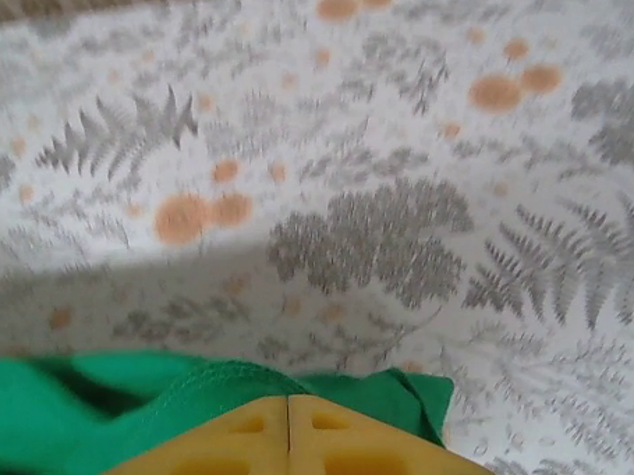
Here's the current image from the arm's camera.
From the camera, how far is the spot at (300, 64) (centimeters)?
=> 50.1 cm.
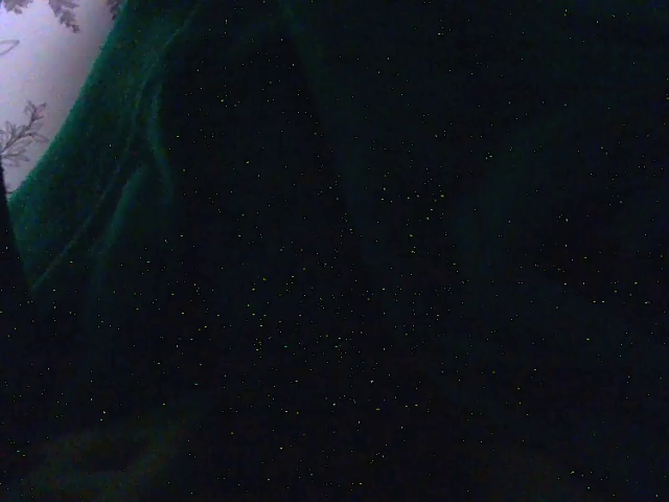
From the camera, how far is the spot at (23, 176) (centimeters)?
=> 9.7 cm.
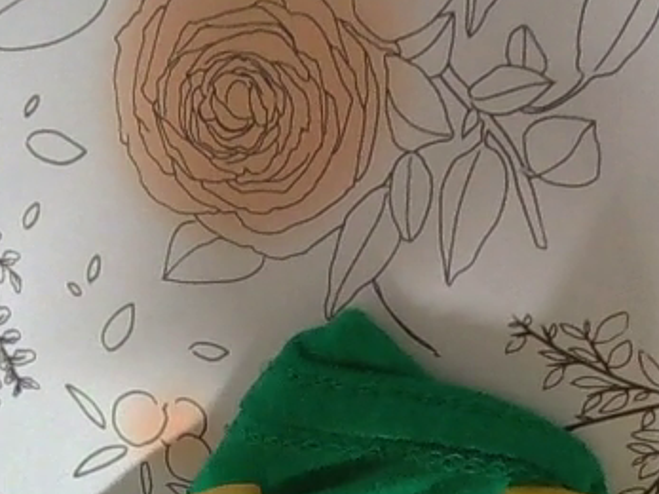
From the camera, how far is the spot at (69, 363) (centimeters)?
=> 11.7 cm.
